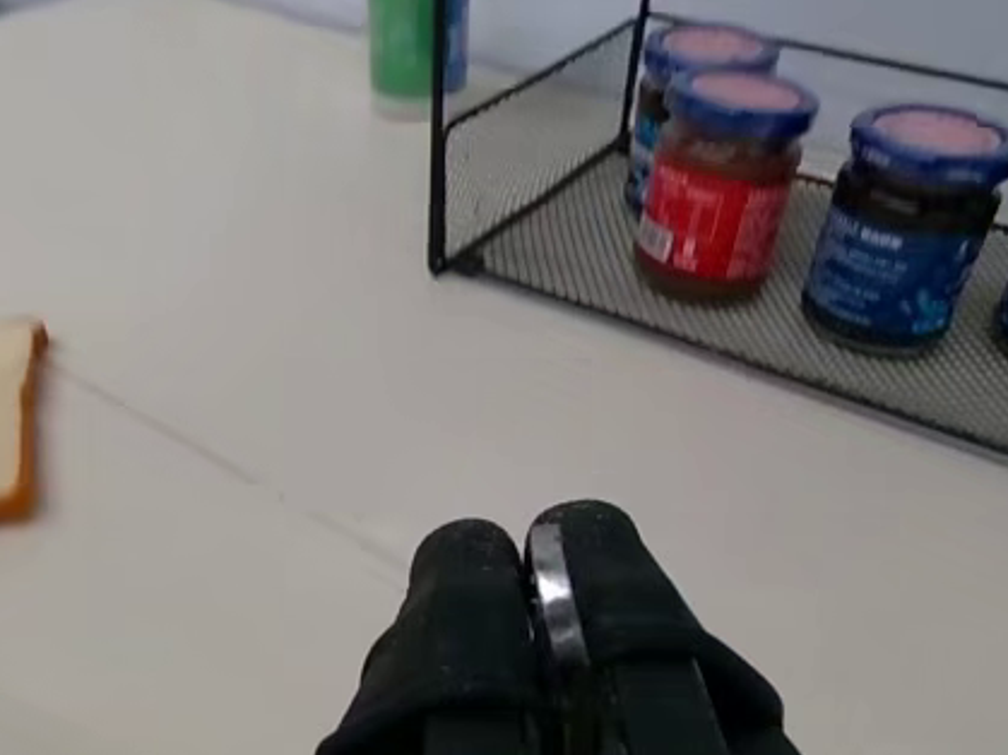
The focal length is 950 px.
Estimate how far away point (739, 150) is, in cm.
35.5
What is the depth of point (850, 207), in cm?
34.9
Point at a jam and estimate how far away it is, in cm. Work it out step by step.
Location: (915, 191)
Edges: (874, 353), (946, 108)
Size in pixels = sqrt((946 - 874)^2 + (353 - 108)^2) = 255 px
Physical size: about 9.3 cm
Distance from the camera = focal length * physical size / size in pixels = 950 * 9.3 / 255 = 34.6 cm
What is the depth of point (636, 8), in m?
0.538
